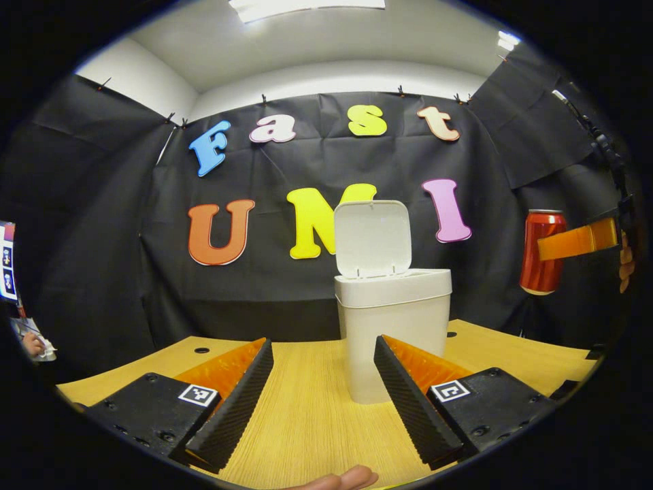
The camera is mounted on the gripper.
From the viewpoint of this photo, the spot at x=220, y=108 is 85.5 centimetres away.
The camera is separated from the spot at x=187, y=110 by 83.0 centimetres.
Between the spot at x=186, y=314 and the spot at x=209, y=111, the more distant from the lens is the spot at x=209, y=111.
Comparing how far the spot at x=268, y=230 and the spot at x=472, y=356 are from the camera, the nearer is the spot at x=472, y=356.
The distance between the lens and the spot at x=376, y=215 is 46.6 centimetres.
